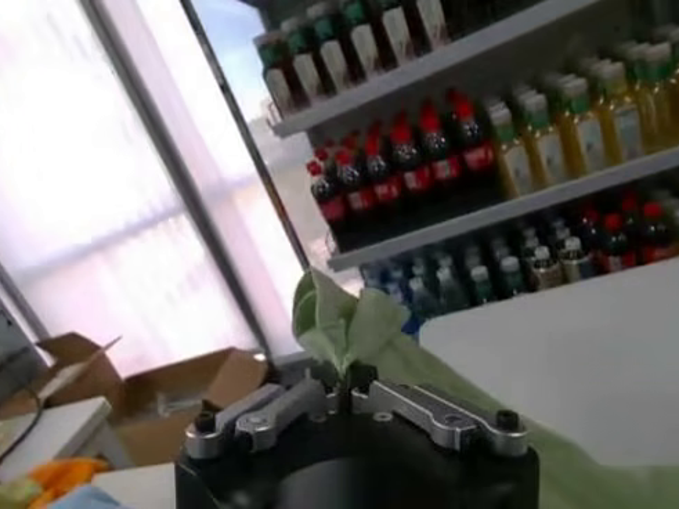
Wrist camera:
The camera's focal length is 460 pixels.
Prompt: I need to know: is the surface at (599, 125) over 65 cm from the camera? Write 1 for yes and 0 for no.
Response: 1

